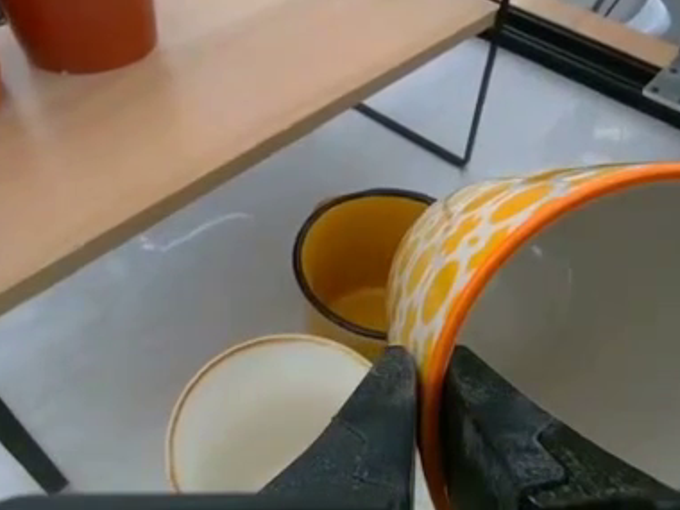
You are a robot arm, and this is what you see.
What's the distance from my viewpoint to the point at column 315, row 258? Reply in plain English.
Its depth is about 348mm.
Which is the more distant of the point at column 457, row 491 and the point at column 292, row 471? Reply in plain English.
The point at column 457, row 491 is further.
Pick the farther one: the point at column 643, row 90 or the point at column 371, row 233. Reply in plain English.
The more distant is the point at column 643, row 90.
